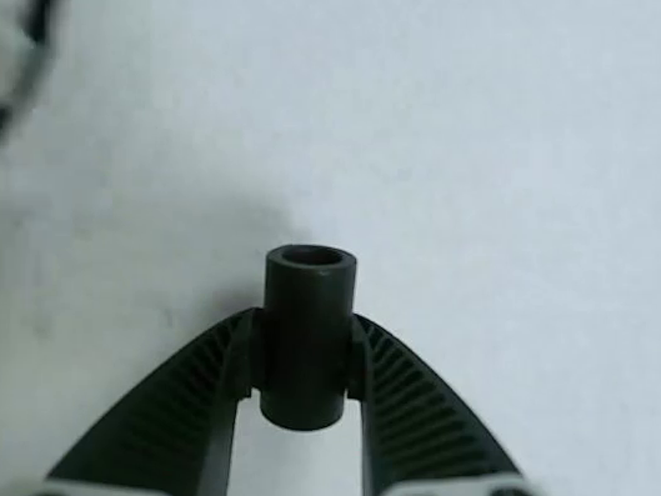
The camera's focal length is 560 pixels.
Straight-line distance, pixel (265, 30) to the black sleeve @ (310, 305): 7.4 cm.
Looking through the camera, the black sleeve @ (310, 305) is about 11.6 cm away.
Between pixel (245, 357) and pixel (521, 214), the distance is 8.0 cm.
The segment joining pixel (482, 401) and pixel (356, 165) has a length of 7.0 cm.
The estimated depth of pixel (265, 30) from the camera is 14.4 cm.
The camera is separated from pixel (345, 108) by 14.5 cm.
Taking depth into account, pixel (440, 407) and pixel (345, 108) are 8.0 cm apart.
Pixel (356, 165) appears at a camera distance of 14.5 cm.
